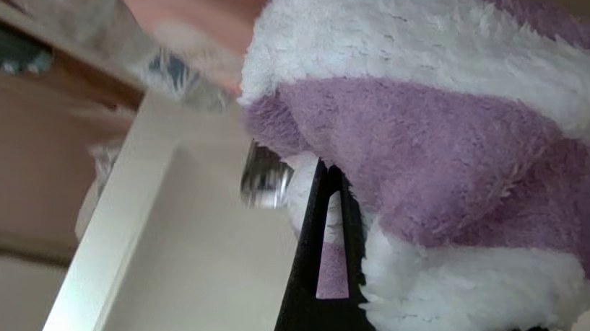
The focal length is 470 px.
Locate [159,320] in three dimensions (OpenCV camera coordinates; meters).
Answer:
(-0.129, 0.151, 0.464)

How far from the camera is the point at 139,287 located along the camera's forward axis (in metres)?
0.465

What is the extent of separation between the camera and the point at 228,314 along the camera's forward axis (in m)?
0.454

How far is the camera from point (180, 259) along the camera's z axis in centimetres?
47.5

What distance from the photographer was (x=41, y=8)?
1.210ft

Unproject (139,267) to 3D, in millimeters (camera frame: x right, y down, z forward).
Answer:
(-149, 99, 466)

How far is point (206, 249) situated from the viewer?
0.475m

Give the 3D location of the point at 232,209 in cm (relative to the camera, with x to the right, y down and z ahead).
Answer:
(-6.2, 4.4, 47.7)

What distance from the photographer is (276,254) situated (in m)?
0.453

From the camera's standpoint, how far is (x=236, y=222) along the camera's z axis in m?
0.472

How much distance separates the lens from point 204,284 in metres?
0.469

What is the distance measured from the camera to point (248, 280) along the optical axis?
1.502ft
